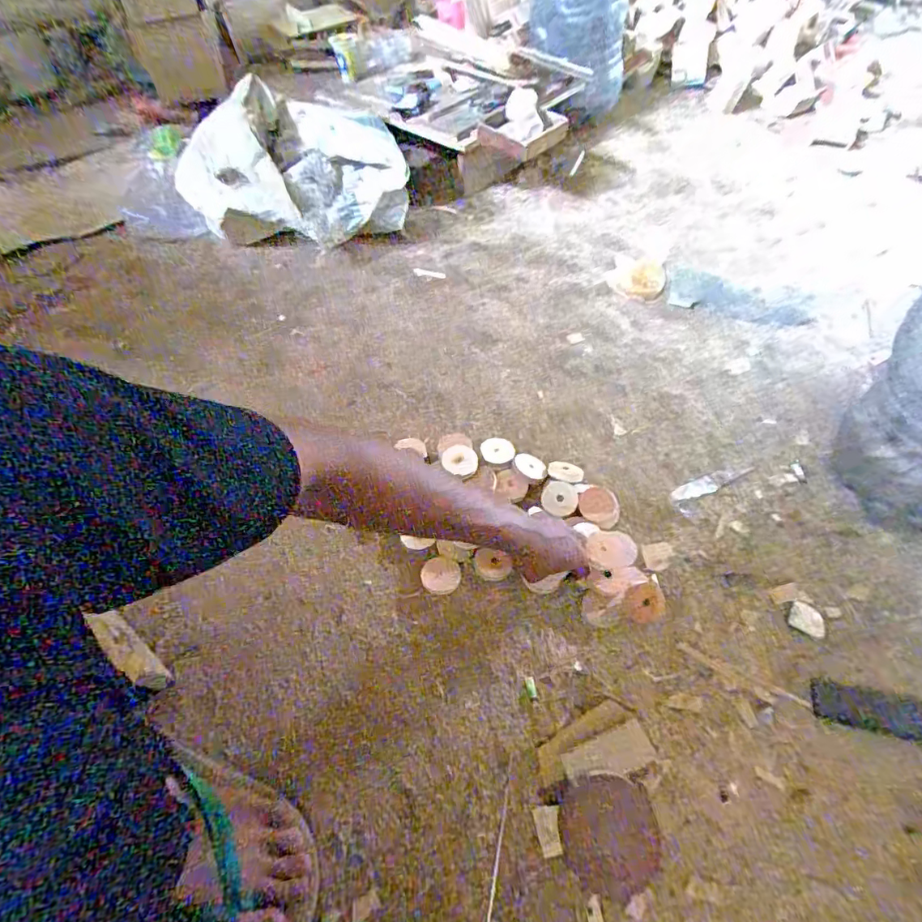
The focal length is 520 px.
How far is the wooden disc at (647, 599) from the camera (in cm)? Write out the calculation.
Endpoints: (644, 582), (644, 623)
Physical size: about 5.2 cm
Size in pixels = 623 - 582 = 41 px
Distance = focal length * physical size / size in pixels = 520 * 5.2 / 41 = 66.0 cm
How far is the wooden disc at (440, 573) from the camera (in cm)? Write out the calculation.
Endpoints: (420, 575), (461, 575)
Physical size: about 5.4 cm
Size in pixels = 461 - 420 = 41 px
Distance = focal length * physical size / size in pixels = 520 * 5.4 / 41 = 68.5 cm
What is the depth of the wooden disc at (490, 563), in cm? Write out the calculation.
Endpoints: (473, 565), (512, 565)
Physical size: about 5.2 cm
Size in pixels = 512 - 473 = 39 px
Distance = focal length * physical size / size in pixels = 520 * 5.2 / 39 = 69.3 cm
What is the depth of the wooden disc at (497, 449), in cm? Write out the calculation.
Endpoints: (480, 452), (515, 452)
Physical size: about 5.3 cm
Size in pixels = 515 - 480 = 35 px
Distance = focal length * physical size / size in pixels = 520 * 5.3 / 35 = 78.7 cm
